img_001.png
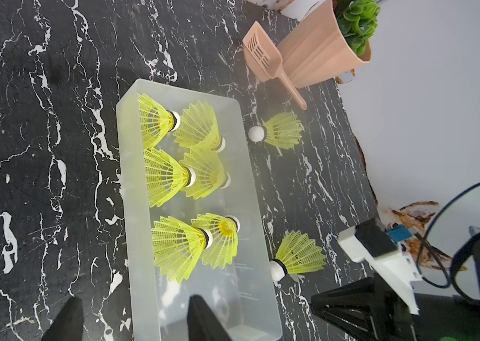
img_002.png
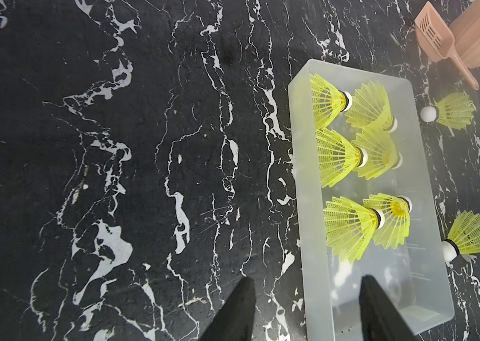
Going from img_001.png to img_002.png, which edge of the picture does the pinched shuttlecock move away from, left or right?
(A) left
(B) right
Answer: (A)
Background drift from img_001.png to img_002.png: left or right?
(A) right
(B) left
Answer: (A)
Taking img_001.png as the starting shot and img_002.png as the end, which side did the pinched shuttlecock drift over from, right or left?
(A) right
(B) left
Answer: (B)
